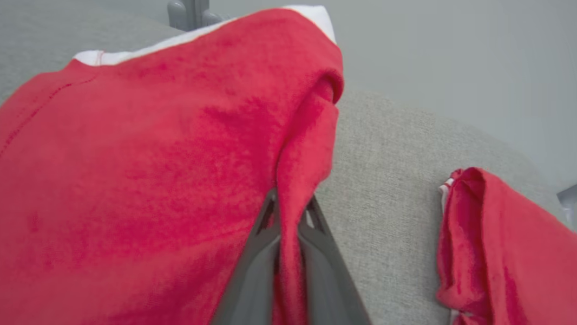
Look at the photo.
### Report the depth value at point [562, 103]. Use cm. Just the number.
50.0

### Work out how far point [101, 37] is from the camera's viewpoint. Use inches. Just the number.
8.8

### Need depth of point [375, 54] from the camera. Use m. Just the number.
0.510

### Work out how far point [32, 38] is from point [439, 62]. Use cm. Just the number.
56.5

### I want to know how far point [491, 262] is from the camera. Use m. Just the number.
0.150

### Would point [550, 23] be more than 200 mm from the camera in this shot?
yes

